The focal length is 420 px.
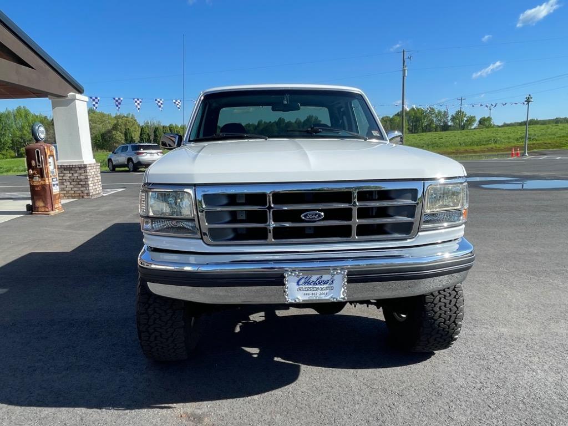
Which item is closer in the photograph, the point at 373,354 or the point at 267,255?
the point at 267,255

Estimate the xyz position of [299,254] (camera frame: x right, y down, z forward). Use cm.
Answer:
(9, 23, 237)

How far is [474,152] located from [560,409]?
161 ft

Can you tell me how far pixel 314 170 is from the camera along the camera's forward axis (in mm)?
2332

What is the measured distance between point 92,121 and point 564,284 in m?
82.9

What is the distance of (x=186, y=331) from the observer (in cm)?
275

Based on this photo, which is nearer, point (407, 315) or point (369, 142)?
point (407, 315)

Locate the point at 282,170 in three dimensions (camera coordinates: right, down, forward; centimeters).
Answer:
(-1, -24, 234)

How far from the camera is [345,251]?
94.5 inches

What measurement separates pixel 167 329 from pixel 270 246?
0.89 m

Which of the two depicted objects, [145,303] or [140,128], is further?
[140,128]

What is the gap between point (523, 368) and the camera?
2773 millimetres

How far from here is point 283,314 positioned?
3754 mm

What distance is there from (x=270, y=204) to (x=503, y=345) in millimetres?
2108

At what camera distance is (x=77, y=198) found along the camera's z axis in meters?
11.6

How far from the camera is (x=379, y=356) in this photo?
2998mm

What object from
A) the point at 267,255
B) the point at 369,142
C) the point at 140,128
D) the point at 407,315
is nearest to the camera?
the point at 267,255

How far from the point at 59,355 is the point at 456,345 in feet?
9.55

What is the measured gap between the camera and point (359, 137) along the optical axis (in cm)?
367

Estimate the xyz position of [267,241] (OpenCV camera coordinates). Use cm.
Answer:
(-9, 16, 237)

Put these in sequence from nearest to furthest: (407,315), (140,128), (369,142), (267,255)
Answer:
1. (267,255)
2. (407,315)
3. (369,142)
4. (140,128)

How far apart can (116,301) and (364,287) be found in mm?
2781

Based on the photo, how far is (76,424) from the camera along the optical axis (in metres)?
2.29
